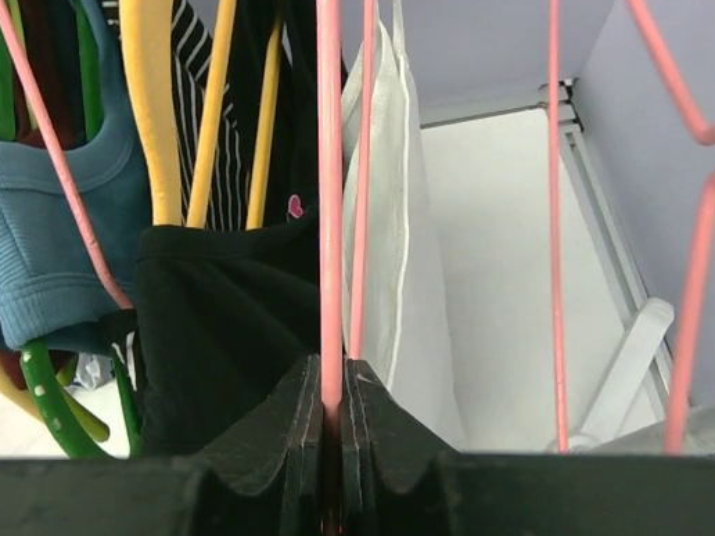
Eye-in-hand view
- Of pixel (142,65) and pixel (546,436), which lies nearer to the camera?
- Depth-wise, of pixel (142,65) and pixel (546,436), the nearer is pixel (142,65).
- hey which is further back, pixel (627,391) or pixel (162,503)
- Checking pixel (627,391) against pixel (162,503), the farther from the camera turns out to be pixel (627,391).
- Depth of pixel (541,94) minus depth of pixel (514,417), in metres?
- The offset in depth of pixel (541,94) relative to pixel (514,417) is 0.159 metres.
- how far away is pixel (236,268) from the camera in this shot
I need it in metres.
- The z-distance from the camera to pixel (236,268) is 0.194 metres.
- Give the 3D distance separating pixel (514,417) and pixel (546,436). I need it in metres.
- Straight-line distance, pixel (514,417) to pixel (546,436): 0.034 metres.
